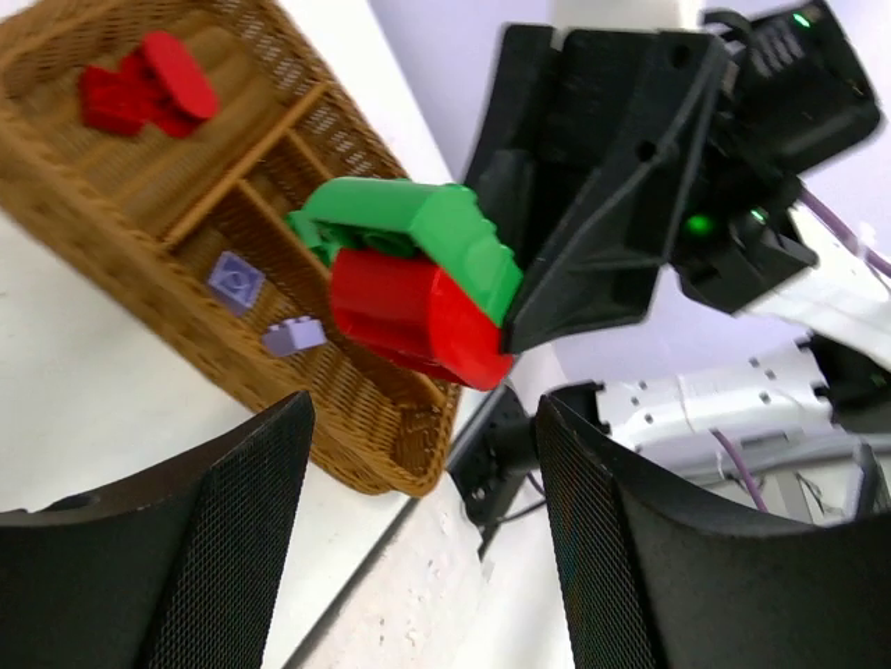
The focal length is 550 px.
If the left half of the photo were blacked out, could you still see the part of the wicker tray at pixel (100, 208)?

no

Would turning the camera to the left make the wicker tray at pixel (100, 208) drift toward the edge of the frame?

no

